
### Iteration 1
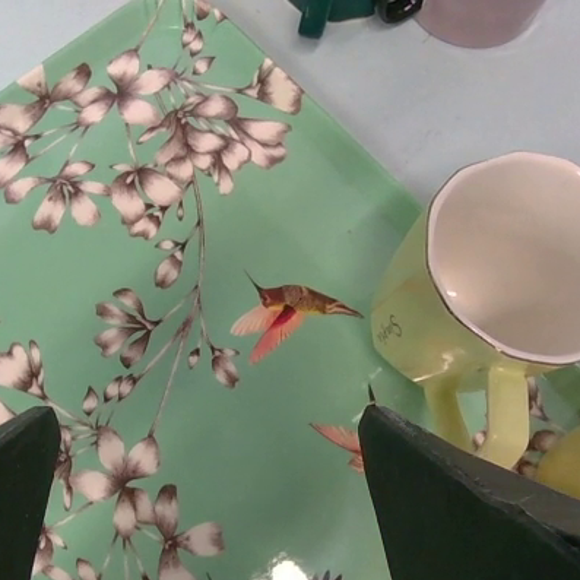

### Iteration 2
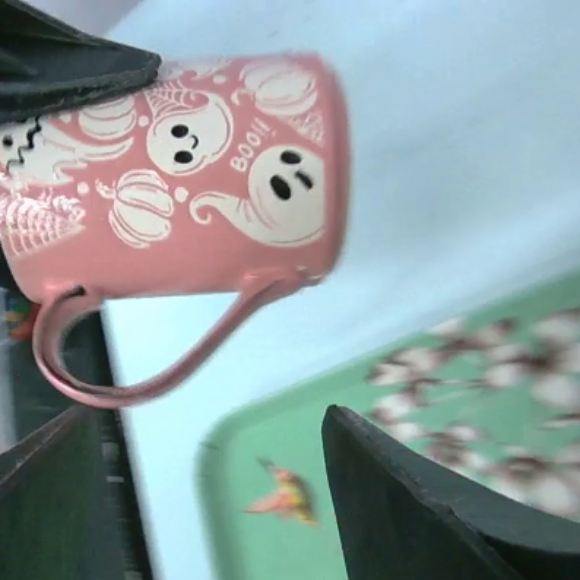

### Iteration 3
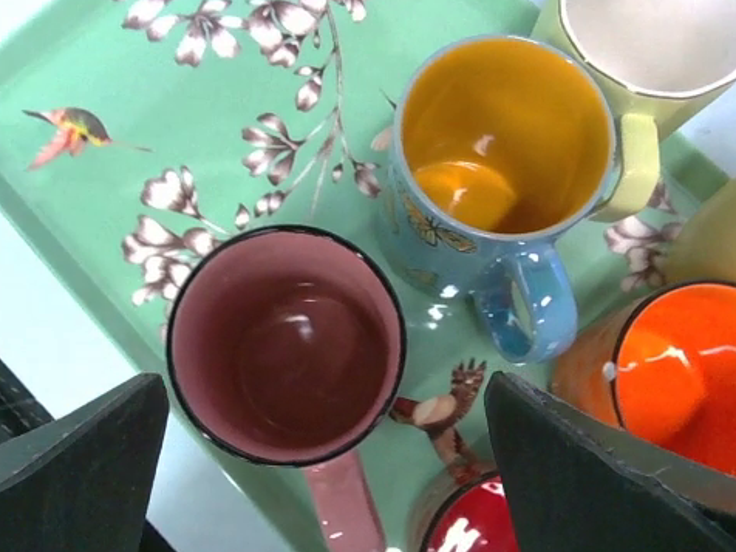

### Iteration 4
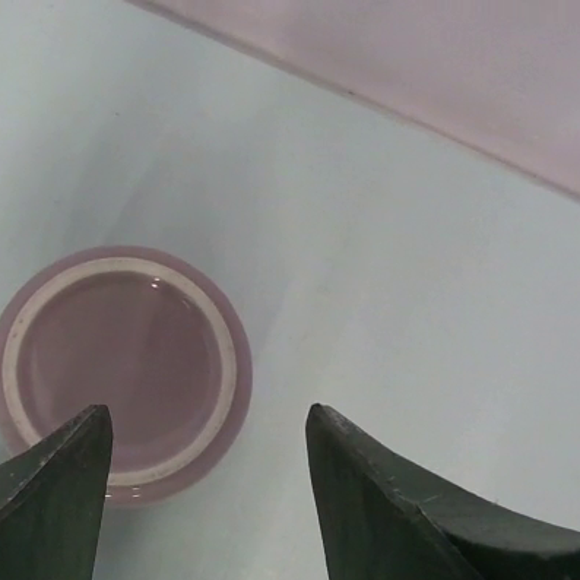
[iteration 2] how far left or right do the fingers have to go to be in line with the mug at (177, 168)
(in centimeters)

left: 1.0 cm

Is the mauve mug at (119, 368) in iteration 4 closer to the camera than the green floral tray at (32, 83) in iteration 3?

yep

